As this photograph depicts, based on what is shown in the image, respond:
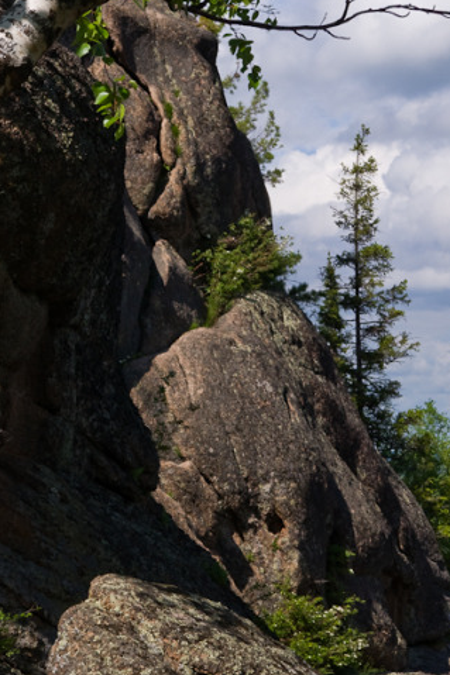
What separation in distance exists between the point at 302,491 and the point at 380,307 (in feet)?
62.5

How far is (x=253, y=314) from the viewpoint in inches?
949

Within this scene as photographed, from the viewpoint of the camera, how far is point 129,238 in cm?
2542

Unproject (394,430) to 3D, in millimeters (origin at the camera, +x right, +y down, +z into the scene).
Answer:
(6762, 3705, 37227)

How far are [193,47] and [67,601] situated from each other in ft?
77.7

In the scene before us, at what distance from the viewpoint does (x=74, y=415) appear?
1297cm

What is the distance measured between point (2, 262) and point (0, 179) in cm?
112

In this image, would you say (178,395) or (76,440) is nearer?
(76,440)

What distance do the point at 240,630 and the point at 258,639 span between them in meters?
0.19

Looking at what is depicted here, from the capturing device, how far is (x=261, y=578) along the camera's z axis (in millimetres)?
20314

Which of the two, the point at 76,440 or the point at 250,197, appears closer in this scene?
the point at 76,440

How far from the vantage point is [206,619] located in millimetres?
7276

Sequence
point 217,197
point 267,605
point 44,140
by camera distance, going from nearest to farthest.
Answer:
point 44,140 → point 267,605 → point 217,197

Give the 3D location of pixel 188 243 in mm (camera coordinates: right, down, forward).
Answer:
(-1150, -2973, 29105)

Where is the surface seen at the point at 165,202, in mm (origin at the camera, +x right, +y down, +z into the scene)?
(-1798, -4117, 28111)

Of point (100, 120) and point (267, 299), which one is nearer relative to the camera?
point (100, 120)

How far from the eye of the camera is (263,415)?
21823 mm

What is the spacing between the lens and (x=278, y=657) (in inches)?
289

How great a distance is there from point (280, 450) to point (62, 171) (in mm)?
11891

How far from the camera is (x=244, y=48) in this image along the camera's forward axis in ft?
26.2

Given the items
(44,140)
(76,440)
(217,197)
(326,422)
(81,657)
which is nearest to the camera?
(81,657)

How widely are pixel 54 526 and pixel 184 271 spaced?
1667 centimetres

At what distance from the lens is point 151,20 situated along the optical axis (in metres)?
29.9
